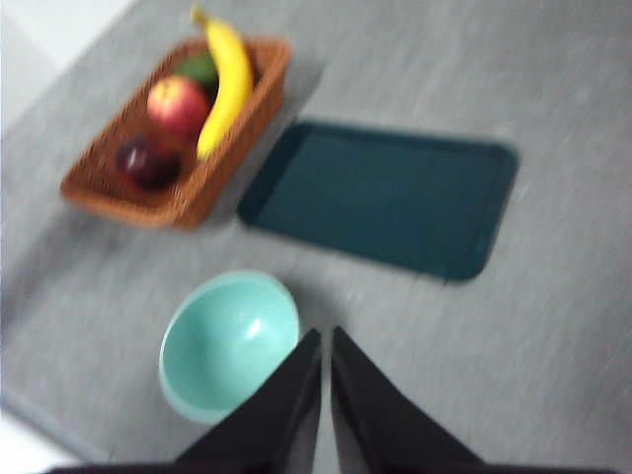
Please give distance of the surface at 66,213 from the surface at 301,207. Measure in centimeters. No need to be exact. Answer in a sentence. As the crow flies, the surface at 66,213 to the surface at 301,207 is 33cm.
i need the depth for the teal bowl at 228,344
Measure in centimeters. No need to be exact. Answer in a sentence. Measured from the camera, the teal bowl at 228,344 is 41cm away.
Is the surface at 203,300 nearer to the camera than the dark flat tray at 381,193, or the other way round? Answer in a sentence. The dark flat tray at 381,193 and the surface at 203,300 differ in depth, and the closer of them is the surface at 203,300.
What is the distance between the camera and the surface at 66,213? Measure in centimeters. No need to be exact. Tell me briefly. Measured from the camera, the surface at 66,213 is 59cm away.
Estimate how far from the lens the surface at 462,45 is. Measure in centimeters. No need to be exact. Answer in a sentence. Looking through the camera, the surface at 462,45 is about 54cm away.
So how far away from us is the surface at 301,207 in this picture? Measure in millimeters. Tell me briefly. The surface at 301,207 sits 475mm from the camera.
